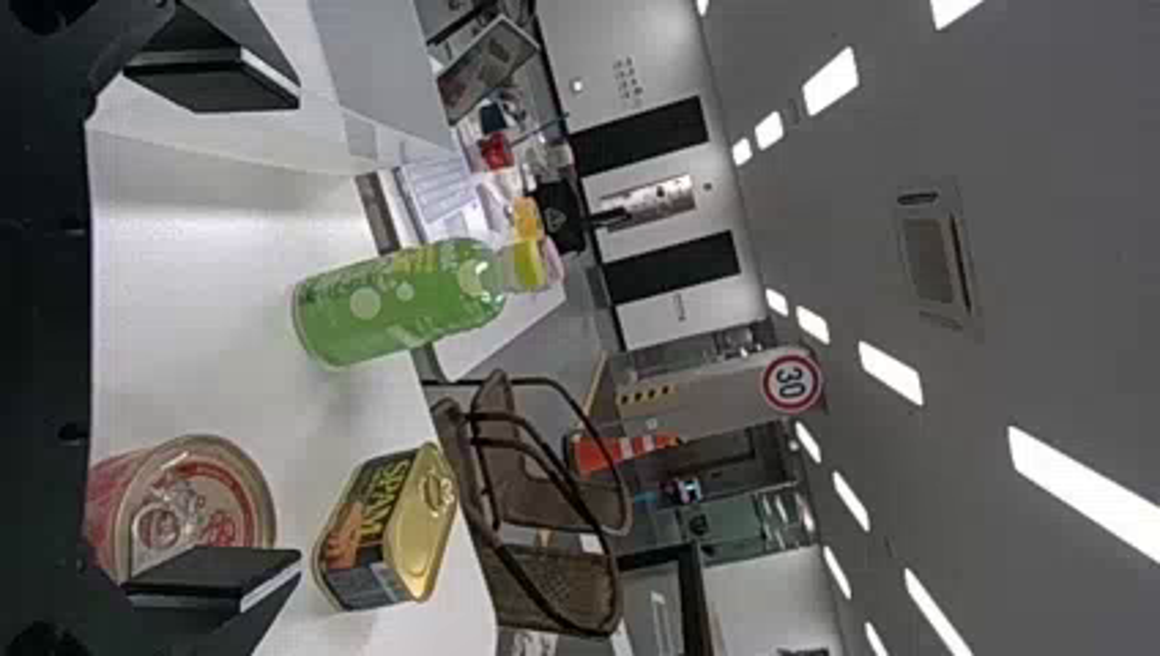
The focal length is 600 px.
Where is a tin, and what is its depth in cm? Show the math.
Position in the image: (387, 531)
Edge pixels: (359, 610), (413, 449)
Apparent size = √((413 - 359)² + (610 - 449)²) = 170 px
Physical size ≈ 9.6 cm
Depth = focal length · physical size / apparent size = 600 · 9.6 / 170 = 33.9 cm
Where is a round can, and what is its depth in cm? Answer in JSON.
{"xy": [203, 496], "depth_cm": 23.6}
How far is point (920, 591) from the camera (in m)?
4.78
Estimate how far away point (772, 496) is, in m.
8.05
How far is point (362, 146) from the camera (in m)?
0.39
